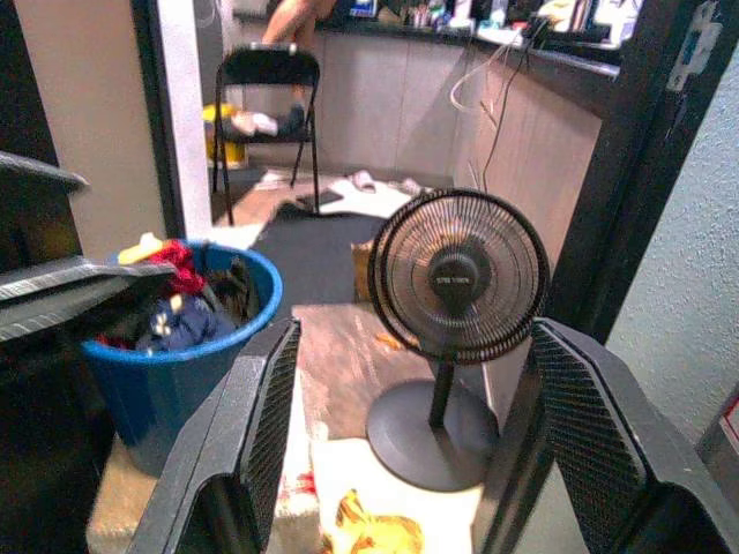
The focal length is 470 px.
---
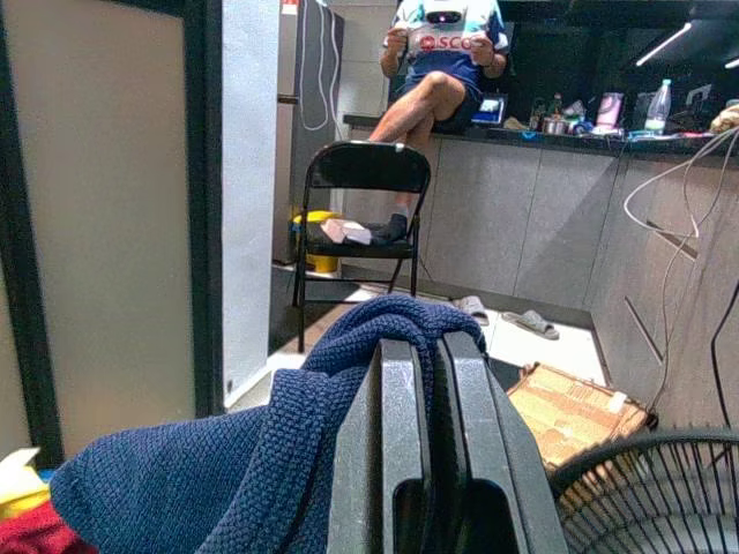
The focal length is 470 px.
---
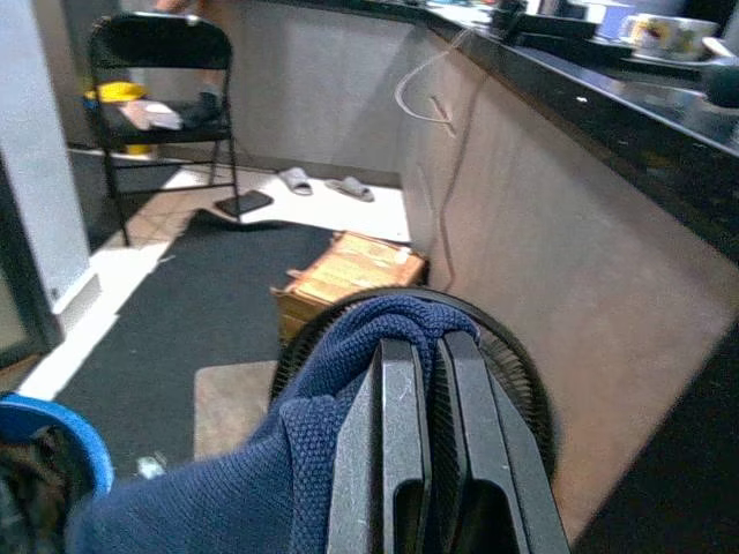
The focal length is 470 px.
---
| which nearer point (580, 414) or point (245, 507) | point (245, 507) |
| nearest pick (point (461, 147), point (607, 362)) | point (607, 362) |
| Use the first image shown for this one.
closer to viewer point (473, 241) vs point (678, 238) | point (678, 238) |
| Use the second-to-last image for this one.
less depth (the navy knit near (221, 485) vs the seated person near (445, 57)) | the navy knit |
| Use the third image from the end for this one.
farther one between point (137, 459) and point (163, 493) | point (137, 459) |
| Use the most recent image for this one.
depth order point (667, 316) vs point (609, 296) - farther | point (609, 296) |
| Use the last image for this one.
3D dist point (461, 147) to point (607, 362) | 75 centimeters |
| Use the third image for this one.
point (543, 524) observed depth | 6 centimeters |
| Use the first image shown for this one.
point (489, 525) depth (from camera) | 80 centimeters |
